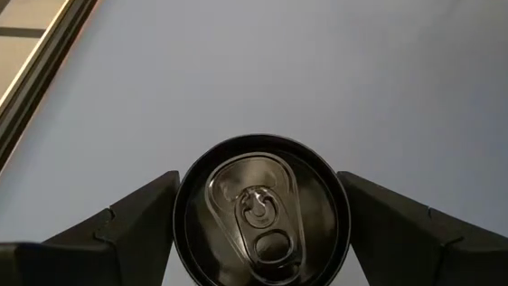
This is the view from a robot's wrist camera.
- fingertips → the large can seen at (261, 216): 0.016 meters
